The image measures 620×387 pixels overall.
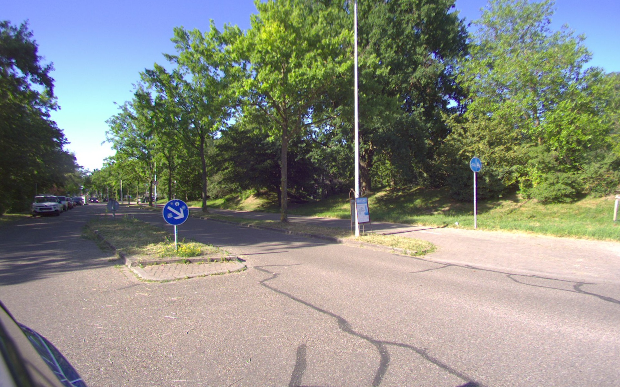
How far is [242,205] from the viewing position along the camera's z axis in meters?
34.1

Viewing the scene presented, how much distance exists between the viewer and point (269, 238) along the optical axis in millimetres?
11451

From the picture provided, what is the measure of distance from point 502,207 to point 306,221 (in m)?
10.8

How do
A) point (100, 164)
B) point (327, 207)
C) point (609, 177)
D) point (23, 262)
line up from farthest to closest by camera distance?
point (100, 164) → point (327, 207) → point (609, 177) → point (23, 262)

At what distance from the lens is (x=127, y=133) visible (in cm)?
4328

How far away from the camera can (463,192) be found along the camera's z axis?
1935 cm

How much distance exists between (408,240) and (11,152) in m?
22.7

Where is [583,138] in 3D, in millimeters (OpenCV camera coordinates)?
(14483, -2757, 16802)

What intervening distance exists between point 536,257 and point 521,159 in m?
13.8

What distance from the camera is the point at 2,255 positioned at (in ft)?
26.5

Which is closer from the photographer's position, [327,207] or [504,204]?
[504,204]

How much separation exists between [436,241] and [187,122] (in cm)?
1854

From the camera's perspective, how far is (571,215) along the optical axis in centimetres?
1442

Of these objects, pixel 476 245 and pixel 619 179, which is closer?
pixel 476 245

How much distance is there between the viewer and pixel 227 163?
109ft

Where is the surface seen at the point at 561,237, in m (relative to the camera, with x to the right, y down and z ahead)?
(7.96, 1.35, 10.03)

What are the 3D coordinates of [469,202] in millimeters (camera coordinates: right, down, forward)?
(9979, 584, 19569)

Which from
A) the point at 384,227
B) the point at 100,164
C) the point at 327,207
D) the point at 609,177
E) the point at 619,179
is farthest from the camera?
the point at 100,164

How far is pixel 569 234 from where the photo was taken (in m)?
10.6

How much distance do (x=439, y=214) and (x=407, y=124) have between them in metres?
5.80

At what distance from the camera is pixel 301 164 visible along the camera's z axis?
1154 inches

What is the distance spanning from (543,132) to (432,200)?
7.04 metres

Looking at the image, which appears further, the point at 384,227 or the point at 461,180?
the point at 461,180
